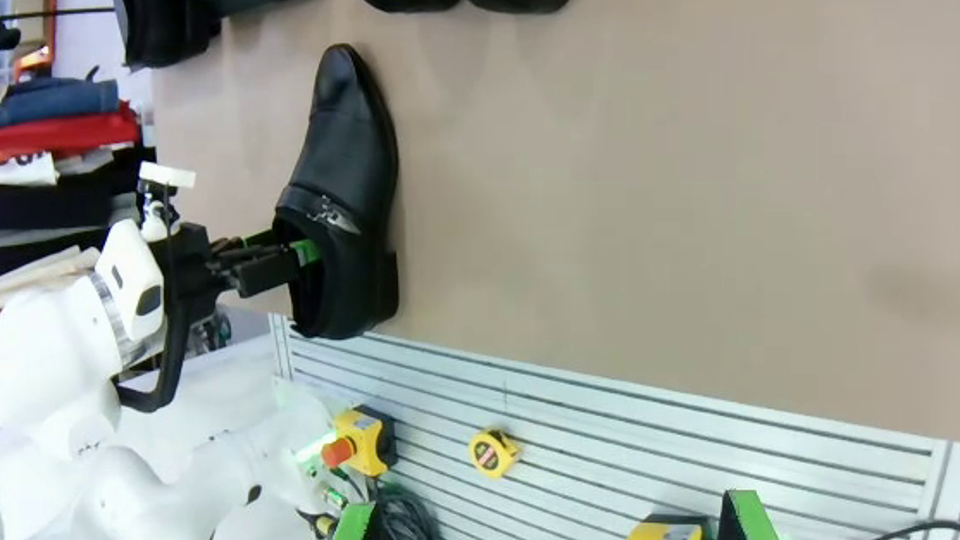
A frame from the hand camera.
(1) The yellow tape measure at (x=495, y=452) narrower than 94 millimetres? Answer in JSON.
Solution: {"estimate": true}
(2) does moving the tall shoe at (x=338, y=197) to the yellow tape measure mean bringing it closer to the camera or farther from the camera? Answer in JSON.
Solution: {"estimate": "farther"}
(3) Which way does the yellow tape measure have to go in the picture to reach the tall shoe? Up or down? Answer in JSON.
Solution: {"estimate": "up"}
(4) In image coordinates, is the tall shoe located right or left of the yellow tape measure? Answer in JSON.
Solution: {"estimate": "left"}
